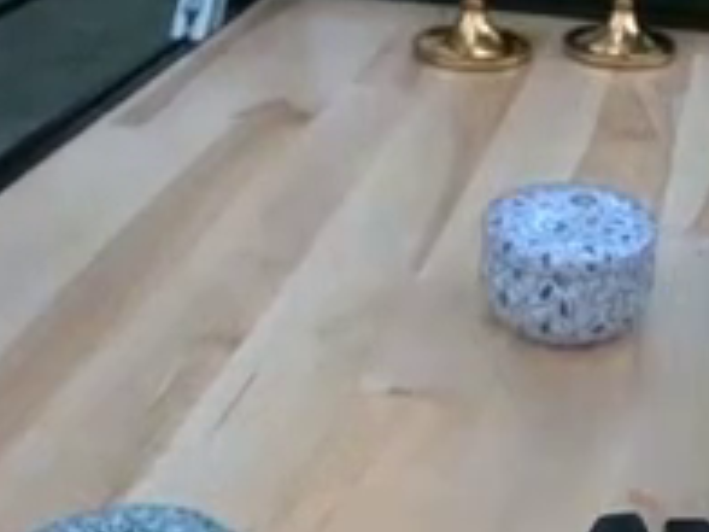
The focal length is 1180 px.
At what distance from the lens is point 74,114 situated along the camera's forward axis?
59.4 cm

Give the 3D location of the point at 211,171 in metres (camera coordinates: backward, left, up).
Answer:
(-0.535, 0.059, 0.040)

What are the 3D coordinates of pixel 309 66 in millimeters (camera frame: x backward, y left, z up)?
(-648, 21, 104)

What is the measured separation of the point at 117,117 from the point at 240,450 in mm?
271

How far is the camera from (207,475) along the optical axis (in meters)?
0.35

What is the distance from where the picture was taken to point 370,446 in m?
0.36

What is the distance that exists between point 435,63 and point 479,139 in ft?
0.34

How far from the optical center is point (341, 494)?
1.117 ft

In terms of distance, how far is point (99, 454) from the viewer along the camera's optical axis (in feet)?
1.19

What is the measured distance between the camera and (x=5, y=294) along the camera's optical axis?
17.60 inches

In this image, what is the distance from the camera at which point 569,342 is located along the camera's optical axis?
39.8 cm

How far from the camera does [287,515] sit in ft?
1.09

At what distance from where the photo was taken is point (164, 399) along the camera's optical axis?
0.39 meters

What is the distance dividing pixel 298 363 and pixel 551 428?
9.0 cm

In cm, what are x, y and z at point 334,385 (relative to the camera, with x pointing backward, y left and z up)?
(-38.9, 0.5, -3.9)
